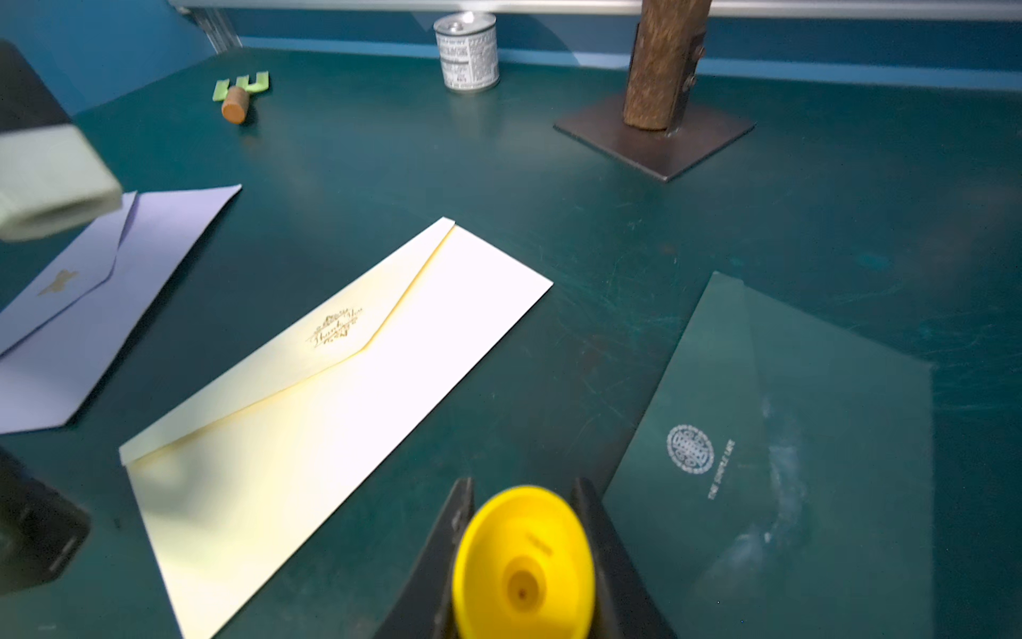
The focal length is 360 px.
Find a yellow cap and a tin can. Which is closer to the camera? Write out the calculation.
Yellow cap: pixel (523, 589), depth ≈ 7.1 cm
Tin can: pixel (466, 32), depth ≈ 43.4 cm
Depths: 7.1 < 43.4
Answer: yellow cap
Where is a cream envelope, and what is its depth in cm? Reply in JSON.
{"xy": [253, 460], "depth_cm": 17.8}
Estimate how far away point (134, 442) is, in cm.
18.7
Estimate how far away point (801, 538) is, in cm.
14.7
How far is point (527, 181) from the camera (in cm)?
33.2
